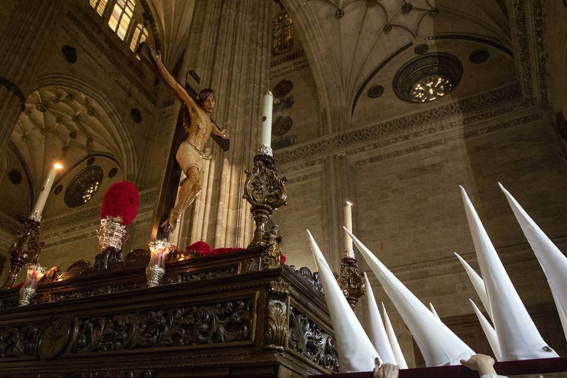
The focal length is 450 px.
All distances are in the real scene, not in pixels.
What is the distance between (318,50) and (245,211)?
30.3ft

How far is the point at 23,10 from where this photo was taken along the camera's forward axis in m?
9.26

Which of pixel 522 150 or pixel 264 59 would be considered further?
pixel 522 150

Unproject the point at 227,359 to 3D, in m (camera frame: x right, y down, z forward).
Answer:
(-0.20, 0.60, 1.56)

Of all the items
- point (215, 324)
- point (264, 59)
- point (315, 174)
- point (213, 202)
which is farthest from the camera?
point (315, 174)

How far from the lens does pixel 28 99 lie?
14408 mm

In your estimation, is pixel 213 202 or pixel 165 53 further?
pixel 165 53

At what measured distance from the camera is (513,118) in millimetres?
9739

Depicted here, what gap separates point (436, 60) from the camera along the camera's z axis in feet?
39.7

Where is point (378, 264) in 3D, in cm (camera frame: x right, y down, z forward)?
(38, 30, 178)

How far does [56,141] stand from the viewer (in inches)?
638

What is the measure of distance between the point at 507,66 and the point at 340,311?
1100cm

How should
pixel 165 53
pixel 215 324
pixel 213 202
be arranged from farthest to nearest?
1. pixel 165 53
2. pixel 213 202
3. pixel 215 324

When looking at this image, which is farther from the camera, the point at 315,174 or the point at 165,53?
the point at 165,53

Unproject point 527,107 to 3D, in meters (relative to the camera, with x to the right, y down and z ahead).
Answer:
(5.11, -1.71, 9.69)

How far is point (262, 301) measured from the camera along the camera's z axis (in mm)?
1652

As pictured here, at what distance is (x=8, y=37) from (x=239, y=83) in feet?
19.0

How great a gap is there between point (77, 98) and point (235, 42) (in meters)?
9.63

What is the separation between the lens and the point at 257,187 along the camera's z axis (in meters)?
2.25

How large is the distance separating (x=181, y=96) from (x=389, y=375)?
3.35 meters

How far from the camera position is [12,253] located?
10.4ft

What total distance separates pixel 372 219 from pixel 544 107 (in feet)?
13.5

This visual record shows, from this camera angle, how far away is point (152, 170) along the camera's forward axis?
13848 millimetres
